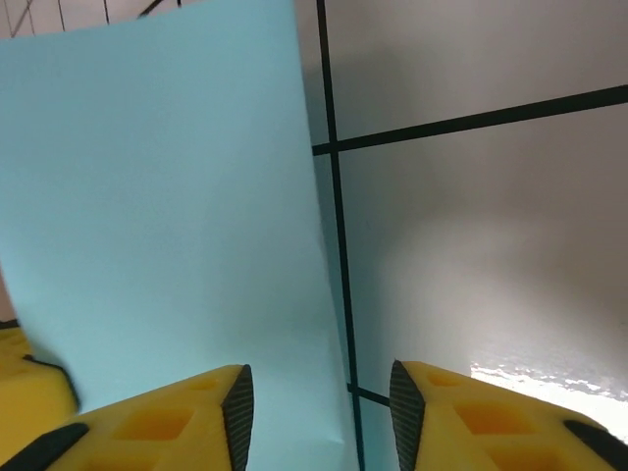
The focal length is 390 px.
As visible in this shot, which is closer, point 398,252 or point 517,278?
point 517,278

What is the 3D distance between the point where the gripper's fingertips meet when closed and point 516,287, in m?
0.062

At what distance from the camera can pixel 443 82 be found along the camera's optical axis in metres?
0.116

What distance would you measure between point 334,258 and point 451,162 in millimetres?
61

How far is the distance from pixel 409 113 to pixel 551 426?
0.314ft

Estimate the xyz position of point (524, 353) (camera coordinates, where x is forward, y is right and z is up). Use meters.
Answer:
(0.112, 0.062, -0.033)

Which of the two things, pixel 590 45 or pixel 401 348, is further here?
pixel 401 348

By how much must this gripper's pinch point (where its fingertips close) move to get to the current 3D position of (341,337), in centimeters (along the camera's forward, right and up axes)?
(6.9, 1.0, -0.6)

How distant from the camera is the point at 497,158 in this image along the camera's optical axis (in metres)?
0.109

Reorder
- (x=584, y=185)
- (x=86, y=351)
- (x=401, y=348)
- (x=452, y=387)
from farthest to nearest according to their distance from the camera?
1. (x=401, y=348)
2. (x=86, y=351)
3. (x=584, y=185)
4. (x=452, y=387)

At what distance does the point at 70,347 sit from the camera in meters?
0.122

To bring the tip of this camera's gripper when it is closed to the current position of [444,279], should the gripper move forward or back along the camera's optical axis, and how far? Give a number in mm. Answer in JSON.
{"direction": "forward", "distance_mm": 33}

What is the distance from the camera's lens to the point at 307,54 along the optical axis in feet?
0.493

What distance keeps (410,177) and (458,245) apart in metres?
0.027

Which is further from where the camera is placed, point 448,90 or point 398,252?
point 398,252

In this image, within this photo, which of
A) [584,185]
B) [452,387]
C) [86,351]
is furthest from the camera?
[86,351]

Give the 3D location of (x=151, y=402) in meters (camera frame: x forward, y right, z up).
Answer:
(0.071, -0.030, -0.030)

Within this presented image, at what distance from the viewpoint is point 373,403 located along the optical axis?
6.17 inches

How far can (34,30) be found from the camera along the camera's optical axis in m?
0.401

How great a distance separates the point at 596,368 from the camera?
100 mm

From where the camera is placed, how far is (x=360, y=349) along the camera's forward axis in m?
0.156

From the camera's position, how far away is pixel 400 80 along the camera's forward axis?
12.5cm

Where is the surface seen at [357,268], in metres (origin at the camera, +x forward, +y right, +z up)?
(0.151, 0.017, -0.011)

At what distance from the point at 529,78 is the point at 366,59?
5.4 cm

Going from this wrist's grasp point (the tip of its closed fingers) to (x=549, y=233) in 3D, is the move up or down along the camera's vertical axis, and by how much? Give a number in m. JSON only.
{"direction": "up", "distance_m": 0.036}

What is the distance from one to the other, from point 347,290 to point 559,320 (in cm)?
7.4

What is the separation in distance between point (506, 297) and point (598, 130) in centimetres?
5.0
